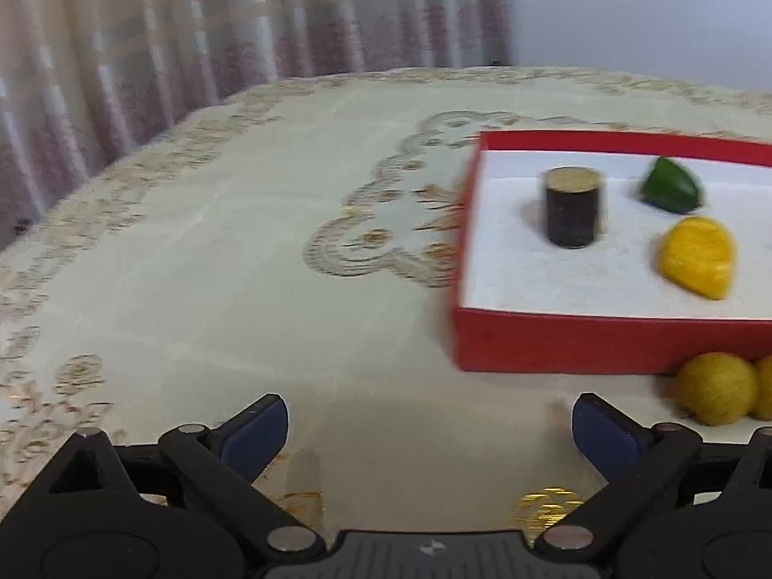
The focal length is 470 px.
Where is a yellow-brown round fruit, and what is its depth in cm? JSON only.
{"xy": [717, 386], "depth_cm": 14.2}
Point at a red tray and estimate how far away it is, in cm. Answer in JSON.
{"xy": [489, 340], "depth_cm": 17.5}
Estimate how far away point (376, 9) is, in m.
0.927
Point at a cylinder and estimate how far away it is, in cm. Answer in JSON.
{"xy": [573, 190], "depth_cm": 22.8}
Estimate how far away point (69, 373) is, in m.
0.200
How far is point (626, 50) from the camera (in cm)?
108.5
